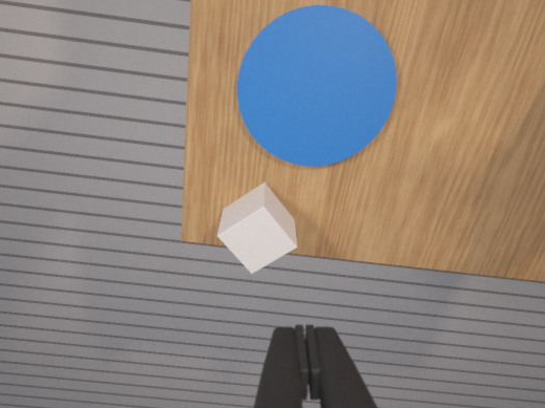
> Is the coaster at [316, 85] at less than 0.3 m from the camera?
Yes
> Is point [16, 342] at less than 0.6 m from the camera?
No
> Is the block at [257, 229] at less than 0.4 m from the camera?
Yes
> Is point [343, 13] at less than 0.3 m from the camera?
Yes
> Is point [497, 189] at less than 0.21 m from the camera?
No
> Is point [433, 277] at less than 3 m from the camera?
Yes
